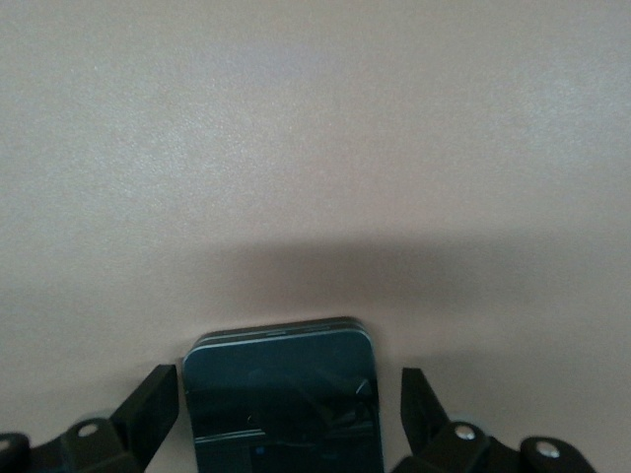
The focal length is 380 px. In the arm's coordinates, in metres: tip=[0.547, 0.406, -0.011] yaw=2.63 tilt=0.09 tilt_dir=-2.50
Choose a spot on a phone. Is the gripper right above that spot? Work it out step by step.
Phone: pixel (283, 396)
Spot straight below the gripper: (292, 376)
Offset right in the picture ≈ -0.004 m
Offset up in the picture ≈ 0.000 m
Picture right, in the arm's axes = (cos(yaw), sin(yaw)) = (cos(2.63), sin(2.63)) = (-0.872, 0.490)
Picture up, in the arm's axes = (-sin(yaw), cos(yaw)) = (-0.490, -0.872)
Move = offset right * picture right + offset up * picture up = -0.004 * (-0.872, 0.490) + 0.000 * (-0.490, -0.872) = (0.003, -0.002) m
Target = tip + move = (0.547, 0.406) + (0.003, -0.002) = (0.550, 0.404) m
Length of the move = sqrt(0.003^2 + (-0.002)^2) = 0.004 m
Lined up (within 0.02 m)? 0.004 < 0.02, so yes
